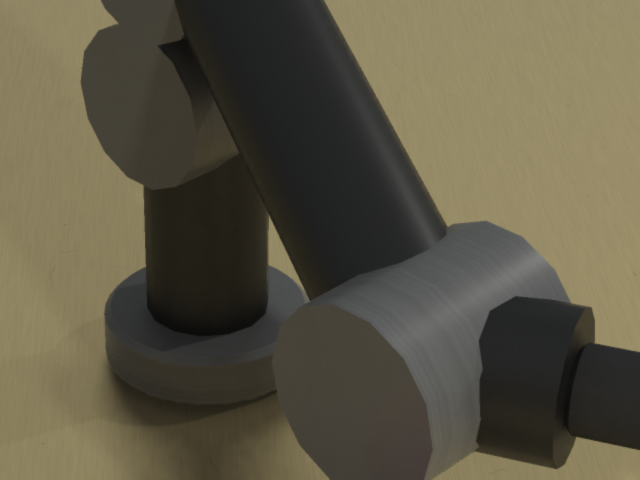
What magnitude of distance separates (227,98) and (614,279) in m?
0.411

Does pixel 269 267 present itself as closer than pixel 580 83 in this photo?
Yes

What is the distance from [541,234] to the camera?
1344 millimetres

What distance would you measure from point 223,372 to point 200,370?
1.4 centimetres

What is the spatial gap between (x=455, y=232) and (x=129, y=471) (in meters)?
0.293

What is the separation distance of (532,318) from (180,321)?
0.353 meters

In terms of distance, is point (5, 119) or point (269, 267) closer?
point (269, 267)

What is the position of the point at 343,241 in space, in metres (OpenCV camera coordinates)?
(0.011, 0.001, 0.896)

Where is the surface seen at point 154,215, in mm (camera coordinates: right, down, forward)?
(-97, -14, 1135)

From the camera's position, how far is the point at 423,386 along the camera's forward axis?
826mm

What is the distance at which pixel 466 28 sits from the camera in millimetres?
1646

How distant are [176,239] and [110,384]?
0.354 feet

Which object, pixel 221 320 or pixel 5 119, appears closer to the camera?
pixel 221 320

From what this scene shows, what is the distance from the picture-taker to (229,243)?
1.132m

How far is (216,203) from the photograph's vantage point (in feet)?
3.662

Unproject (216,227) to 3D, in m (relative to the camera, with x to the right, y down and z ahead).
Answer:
(-0.060, -0.007, 1.124)

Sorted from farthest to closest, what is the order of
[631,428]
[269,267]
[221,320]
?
[269,267] → [221,320] → [631,428]

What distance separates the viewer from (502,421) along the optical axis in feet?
2.784

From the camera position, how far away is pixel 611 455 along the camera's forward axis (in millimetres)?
1123

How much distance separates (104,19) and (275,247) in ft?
1.342

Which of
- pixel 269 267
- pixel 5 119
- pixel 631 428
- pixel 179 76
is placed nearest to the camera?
pixel 631 428

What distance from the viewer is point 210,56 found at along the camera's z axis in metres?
0.992

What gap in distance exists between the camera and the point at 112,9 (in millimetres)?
1066
